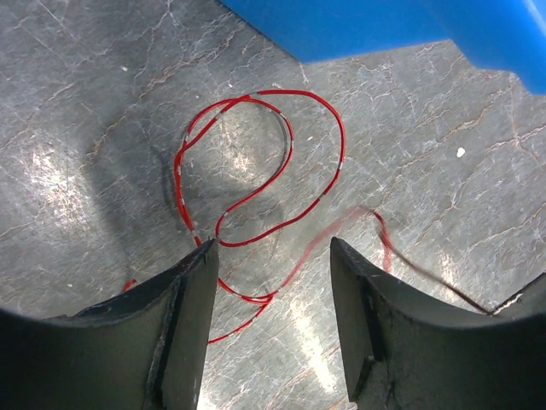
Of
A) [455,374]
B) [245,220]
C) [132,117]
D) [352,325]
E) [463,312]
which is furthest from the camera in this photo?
[245,220]

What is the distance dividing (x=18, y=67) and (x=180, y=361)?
11.4 centimetres

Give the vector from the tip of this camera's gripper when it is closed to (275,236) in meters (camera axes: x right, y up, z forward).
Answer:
(0.001, 0.004, 0.026)

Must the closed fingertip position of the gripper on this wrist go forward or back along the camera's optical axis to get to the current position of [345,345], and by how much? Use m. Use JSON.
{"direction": "back", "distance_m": 0.032}

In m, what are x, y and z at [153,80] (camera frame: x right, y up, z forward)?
(-0.050, 0.050, 0.134)

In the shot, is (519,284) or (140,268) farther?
(519,284)

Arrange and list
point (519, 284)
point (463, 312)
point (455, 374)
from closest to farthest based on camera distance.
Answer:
point (455, 374)
point (463, 312)
point (519, 284)

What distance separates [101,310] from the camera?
75 mm

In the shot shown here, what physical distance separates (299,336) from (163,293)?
0.428ft

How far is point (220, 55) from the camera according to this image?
0.142m

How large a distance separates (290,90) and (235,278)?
9.7 cm

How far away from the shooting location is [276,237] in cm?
17.5

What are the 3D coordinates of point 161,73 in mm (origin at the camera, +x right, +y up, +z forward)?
(-47, 53, 134)

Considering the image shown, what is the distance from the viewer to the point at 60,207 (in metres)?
0.131

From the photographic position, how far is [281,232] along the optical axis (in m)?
0.175

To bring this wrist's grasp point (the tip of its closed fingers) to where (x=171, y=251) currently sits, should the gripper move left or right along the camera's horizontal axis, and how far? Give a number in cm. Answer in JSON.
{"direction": "left", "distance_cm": 4.7}

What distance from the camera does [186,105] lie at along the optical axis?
0.141 metres

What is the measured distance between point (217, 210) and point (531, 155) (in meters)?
0.238

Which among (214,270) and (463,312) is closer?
(463,312)

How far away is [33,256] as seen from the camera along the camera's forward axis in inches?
5.19

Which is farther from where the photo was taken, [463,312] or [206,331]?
[206,331]

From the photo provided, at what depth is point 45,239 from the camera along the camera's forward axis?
0.433 feet

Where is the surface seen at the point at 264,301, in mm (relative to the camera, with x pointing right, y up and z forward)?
(-7, -52, 182)

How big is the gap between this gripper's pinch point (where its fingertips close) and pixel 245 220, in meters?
0.025

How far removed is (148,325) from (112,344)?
1.5cm

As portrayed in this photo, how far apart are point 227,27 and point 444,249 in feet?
0.646

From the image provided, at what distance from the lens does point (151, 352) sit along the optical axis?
0.071m
